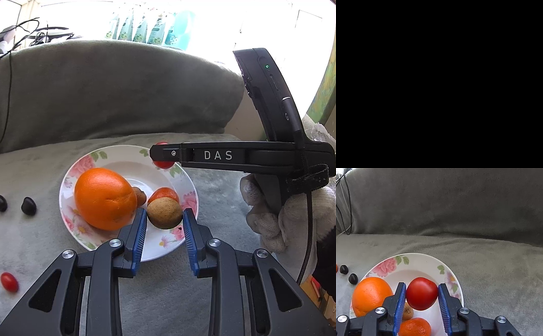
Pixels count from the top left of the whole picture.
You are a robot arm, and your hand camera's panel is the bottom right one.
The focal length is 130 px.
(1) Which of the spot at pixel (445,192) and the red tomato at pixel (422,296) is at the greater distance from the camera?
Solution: It's the spot at pixel (445,192).
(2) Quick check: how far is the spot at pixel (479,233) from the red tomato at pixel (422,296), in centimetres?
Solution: Best guess: 18.4 cm.
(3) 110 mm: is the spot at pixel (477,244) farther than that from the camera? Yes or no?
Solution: yes
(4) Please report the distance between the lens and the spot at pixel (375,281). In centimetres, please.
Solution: I'd say 15.1 cm.
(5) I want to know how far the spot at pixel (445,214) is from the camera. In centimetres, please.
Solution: Roughly 24.4 cm.
